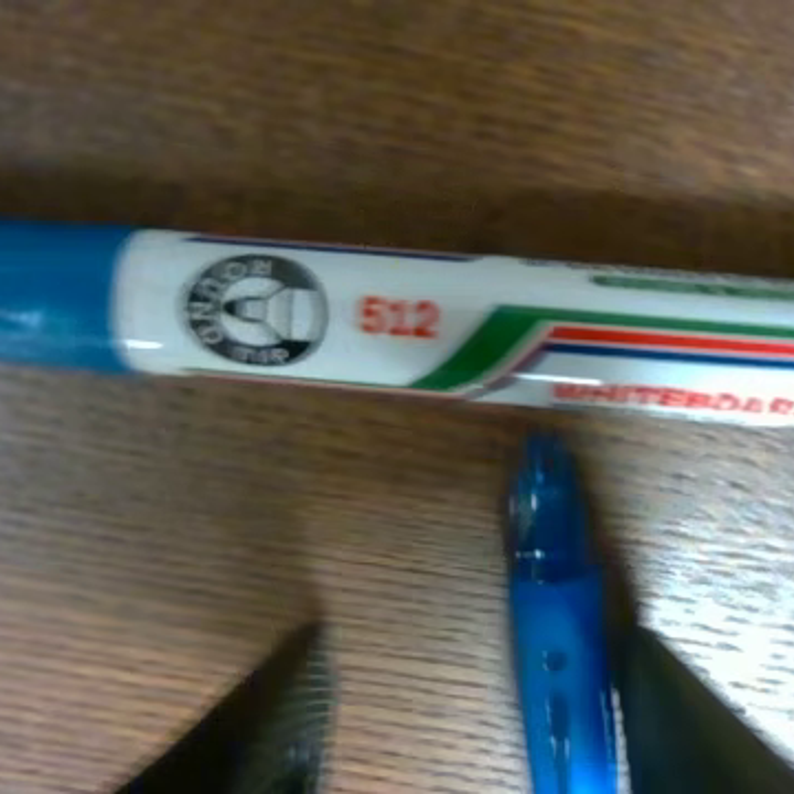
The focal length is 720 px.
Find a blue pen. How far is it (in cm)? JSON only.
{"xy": [554, 576], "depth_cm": 8.5}
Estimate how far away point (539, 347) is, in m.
0.07
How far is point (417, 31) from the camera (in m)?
0.07
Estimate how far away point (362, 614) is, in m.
0.10
